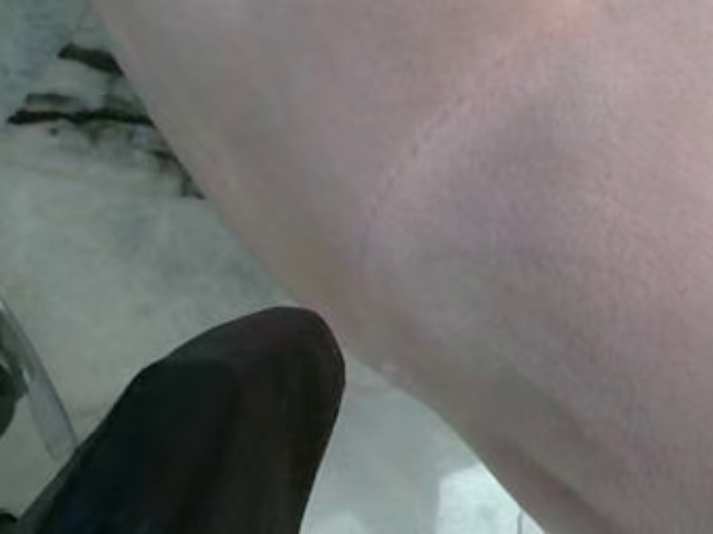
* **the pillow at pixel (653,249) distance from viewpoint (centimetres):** 8.3
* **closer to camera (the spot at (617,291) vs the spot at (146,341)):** spot at (617,291)
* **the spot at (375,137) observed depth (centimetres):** 10.2
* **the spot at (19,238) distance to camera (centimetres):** 77.4
